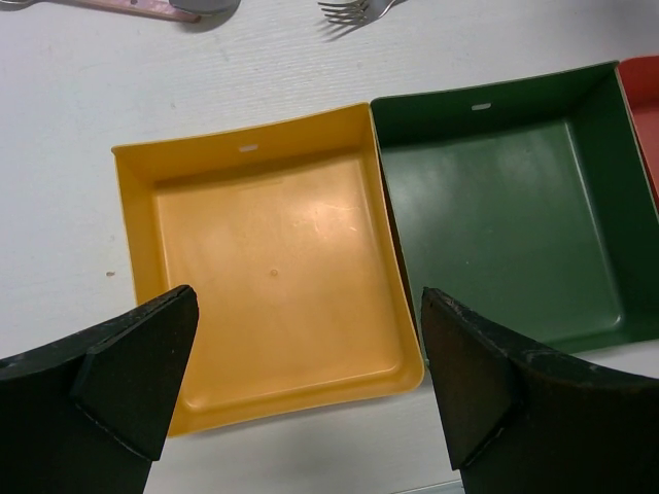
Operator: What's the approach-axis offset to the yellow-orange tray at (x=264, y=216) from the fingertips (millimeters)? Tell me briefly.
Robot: 152 mm along the approach axis.
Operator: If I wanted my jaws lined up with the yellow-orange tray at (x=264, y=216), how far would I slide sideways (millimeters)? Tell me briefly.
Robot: 43 mm to the left.
